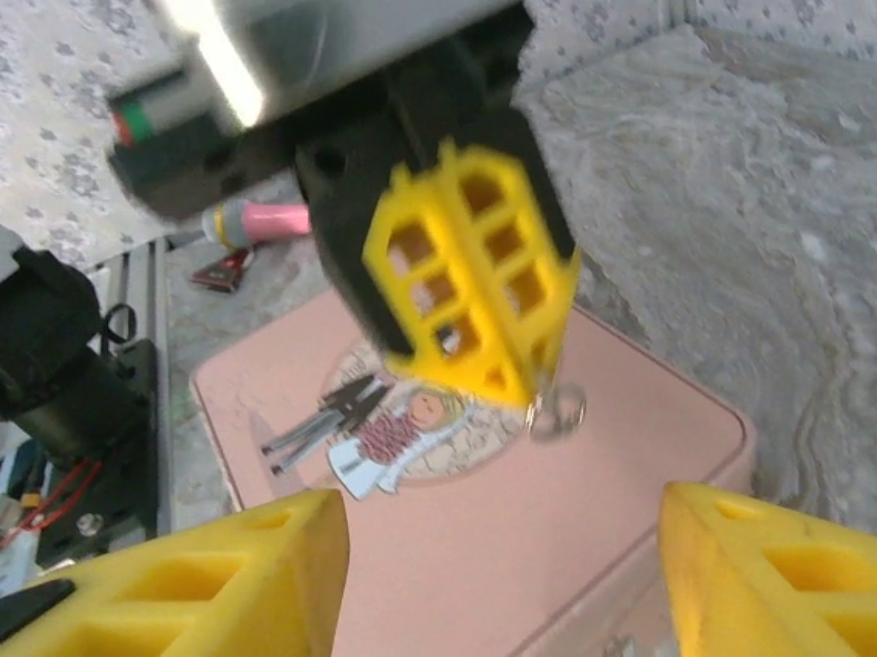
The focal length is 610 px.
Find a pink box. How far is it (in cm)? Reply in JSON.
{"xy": [500, 544], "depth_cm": 21.3}
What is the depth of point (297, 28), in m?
0.062
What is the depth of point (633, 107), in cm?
64.6
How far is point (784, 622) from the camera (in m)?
0.056
